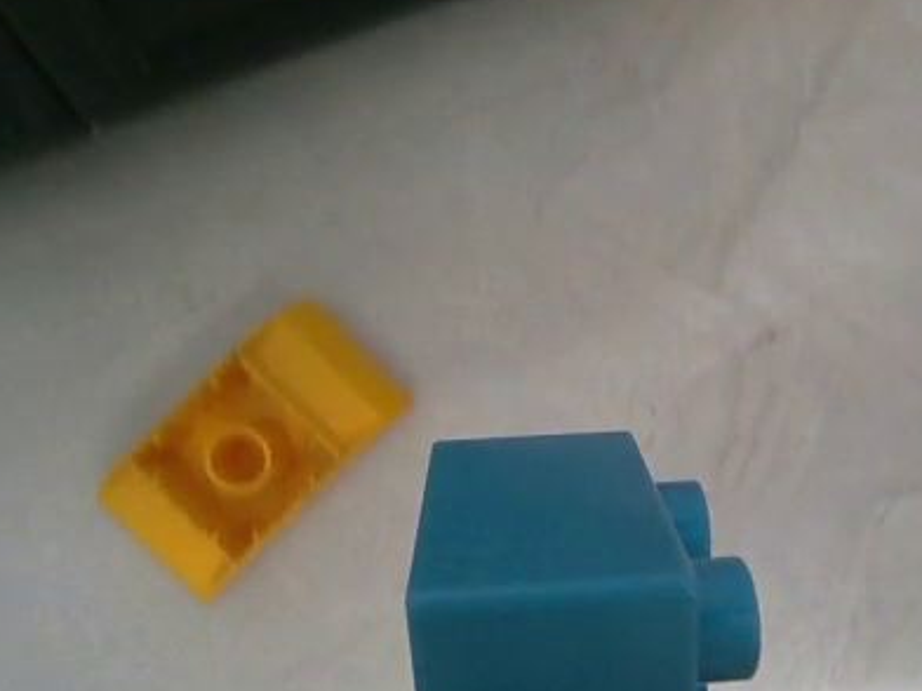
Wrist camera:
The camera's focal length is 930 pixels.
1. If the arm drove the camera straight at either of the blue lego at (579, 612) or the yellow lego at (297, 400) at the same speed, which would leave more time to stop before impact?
The yellow lego
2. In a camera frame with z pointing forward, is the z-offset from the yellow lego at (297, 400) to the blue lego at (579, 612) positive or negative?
Negative
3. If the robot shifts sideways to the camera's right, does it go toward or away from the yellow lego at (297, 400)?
Away from
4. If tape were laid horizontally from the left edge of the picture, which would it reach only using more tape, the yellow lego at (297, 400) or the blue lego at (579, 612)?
The blue lego
